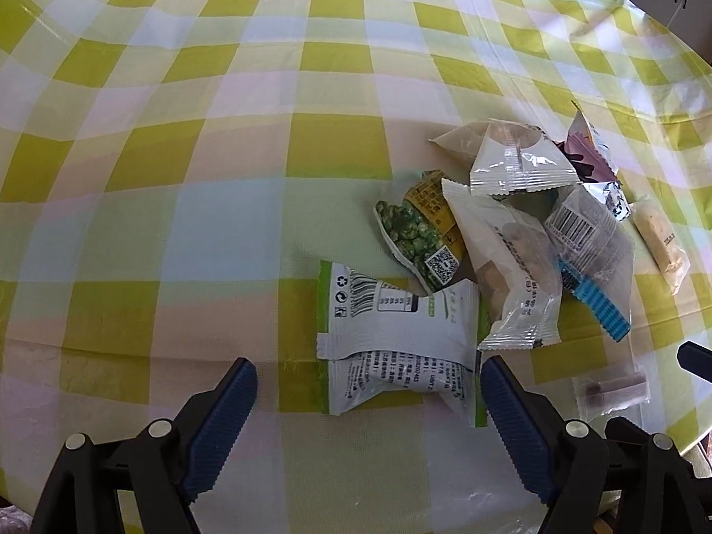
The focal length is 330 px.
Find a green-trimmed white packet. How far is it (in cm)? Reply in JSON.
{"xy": [383, 336], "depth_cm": 10.9}
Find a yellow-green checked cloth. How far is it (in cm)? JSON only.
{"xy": [178, 114], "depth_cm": 17.6}
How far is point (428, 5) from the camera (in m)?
0.281
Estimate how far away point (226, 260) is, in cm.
13.9
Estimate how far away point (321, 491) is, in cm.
10.6
